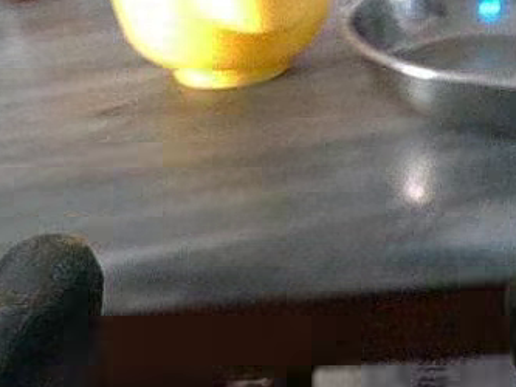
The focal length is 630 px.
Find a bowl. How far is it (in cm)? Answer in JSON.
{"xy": [220, 3], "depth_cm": 24.8}
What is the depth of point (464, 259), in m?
0.19
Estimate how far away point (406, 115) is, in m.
0.27
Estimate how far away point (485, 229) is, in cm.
20.1
